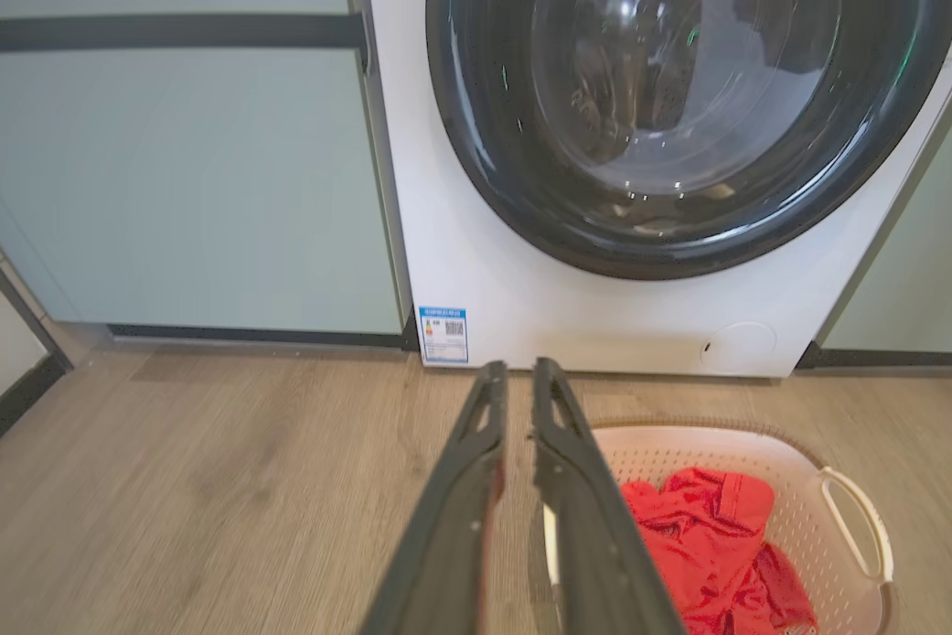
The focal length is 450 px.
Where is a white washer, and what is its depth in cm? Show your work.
Position in the image: (650, 275)
Edges: (396, 188), (900, 188)
Size in the image = 900 - 396 = 504 px
Real size: about 60.9 cm
Distance from the camera = focal length * real size / size in the image = 450 * 60.9 / 504 = 54.4 cm
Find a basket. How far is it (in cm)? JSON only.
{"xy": [821, 501], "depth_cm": 45.1}
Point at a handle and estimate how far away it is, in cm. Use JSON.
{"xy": [882, 575], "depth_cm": 36.8}
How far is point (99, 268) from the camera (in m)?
0.615
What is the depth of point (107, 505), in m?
0.552
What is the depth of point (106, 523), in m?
0.534
